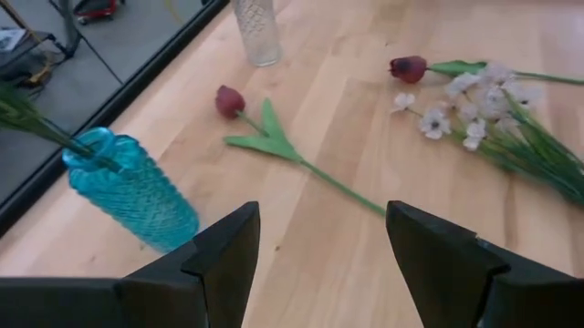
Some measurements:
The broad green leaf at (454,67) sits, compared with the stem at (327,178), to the right in the photo.
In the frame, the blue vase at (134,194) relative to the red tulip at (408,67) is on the left.
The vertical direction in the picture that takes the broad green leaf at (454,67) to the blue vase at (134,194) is down.
